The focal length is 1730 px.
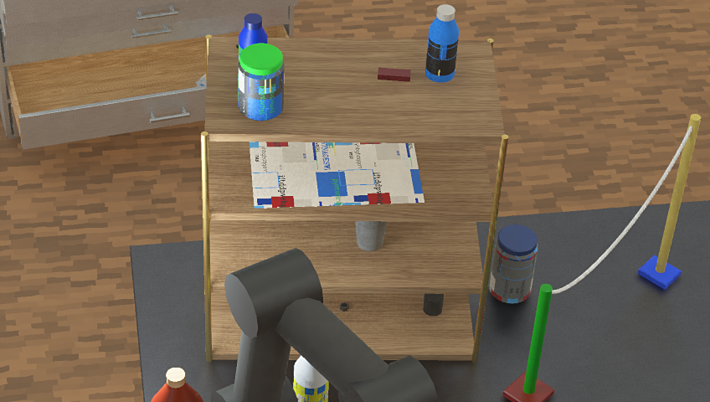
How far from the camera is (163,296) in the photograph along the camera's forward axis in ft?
10.949

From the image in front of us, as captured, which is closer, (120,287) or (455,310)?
(455,310)

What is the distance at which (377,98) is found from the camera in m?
2.931

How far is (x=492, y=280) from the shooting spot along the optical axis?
3350mm

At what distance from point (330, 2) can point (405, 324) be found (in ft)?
6.694

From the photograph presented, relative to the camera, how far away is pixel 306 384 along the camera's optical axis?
3022mm

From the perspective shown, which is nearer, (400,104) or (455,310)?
(400,104)

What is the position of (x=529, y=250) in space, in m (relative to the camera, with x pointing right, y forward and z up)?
(0.331, 3.271, -0.094)

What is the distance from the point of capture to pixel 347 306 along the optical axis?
330.3 centimetres

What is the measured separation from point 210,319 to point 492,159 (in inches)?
65.90

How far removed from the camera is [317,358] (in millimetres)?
2642

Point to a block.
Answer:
[393, 74]

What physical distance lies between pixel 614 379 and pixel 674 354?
13.9cm

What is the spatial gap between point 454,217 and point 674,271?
2.109 feet

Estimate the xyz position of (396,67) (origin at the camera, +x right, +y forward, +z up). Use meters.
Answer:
(0.072, 2.995, 0.232)

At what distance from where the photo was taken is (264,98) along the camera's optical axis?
283.4 centimetres

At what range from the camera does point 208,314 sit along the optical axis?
3130 mm
